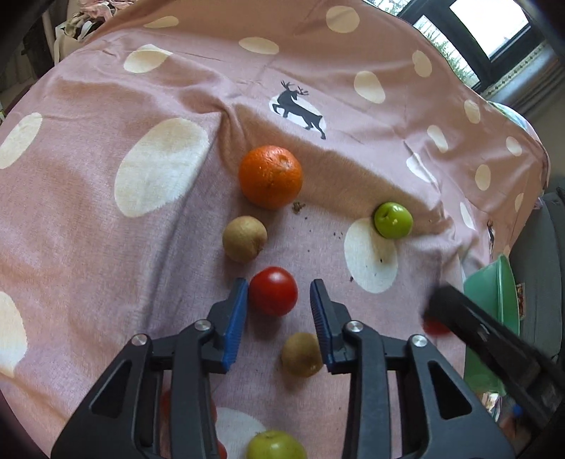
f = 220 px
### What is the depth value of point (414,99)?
Approximately 31.2 cm.

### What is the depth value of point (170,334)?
Approximately 9.0 cm.

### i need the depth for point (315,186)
Approximately 16.7 cm.

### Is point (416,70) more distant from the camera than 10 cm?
Yes.

